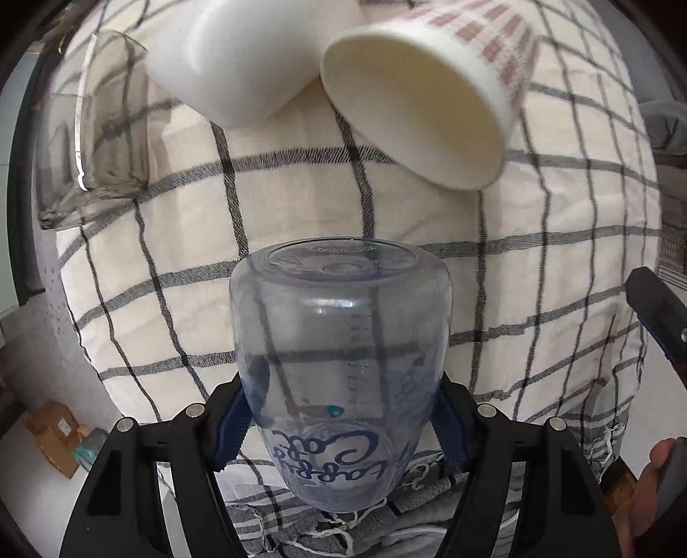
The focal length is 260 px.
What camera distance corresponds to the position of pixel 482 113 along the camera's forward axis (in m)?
0.048

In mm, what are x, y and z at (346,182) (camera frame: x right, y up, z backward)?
(3, 49, -112)

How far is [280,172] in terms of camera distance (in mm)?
109

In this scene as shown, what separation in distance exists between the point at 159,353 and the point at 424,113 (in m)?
0.187

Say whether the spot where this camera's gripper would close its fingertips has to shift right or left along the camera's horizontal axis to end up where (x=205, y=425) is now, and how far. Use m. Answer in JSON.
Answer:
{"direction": "left", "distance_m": 0.044}

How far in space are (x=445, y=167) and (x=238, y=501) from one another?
30.9 centimetres

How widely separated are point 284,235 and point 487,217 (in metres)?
0.102

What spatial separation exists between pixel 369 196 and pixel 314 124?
0.140 feet

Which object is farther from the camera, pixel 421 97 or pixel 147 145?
pixel 147 145

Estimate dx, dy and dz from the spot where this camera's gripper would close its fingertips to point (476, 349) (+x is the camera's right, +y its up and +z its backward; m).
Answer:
(0.081, 0.001, -0.008)

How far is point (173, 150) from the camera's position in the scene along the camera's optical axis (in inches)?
3.99

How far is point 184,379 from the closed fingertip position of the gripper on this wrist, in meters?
0.104

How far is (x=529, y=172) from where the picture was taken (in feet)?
0.353

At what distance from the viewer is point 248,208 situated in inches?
4.48

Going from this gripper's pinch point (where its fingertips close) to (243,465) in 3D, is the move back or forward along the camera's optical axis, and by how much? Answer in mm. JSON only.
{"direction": "forward", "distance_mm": 40}

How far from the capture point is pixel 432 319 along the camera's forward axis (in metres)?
0.071

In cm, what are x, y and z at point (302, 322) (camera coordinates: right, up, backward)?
(-0.9, -0.7, -6.2)

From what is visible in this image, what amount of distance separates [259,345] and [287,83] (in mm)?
89

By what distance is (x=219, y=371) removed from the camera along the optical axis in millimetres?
141

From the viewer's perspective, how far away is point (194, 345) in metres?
0.135

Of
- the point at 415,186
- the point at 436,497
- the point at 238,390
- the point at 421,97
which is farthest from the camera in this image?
the point at 436,497

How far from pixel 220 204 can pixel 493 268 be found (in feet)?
0.469

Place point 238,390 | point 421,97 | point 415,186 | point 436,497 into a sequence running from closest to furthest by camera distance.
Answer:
point 421,97 < point 238,390 < point 415,186 < point 436,497

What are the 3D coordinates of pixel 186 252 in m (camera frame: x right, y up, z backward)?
(-0.080, 0.020, -0.119)

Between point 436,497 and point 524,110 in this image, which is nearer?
point 524,110

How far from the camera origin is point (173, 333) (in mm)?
133

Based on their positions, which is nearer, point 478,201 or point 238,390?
point 238,390
